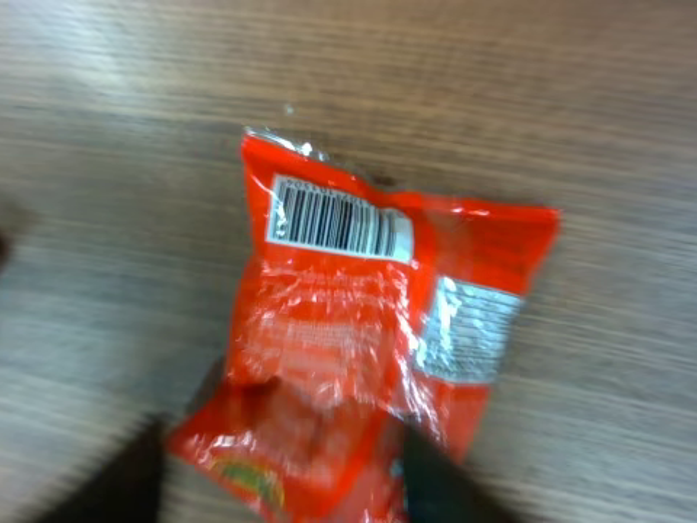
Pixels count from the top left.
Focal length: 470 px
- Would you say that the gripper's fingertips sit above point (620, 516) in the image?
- Yes.
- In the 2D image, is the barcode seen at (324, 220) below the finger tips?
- No.
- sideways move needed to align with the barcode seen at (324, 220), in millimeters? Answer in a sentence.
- The lateral move that lines the hand up with the barcode seen at (324, 220) is 12 mm right.
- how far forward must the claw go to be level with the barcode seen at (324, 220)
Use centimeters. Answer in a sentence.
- Moving straight along its axis, the tool tip reaches the level of the barcode seen at (324, 220) after 5.4 cm.
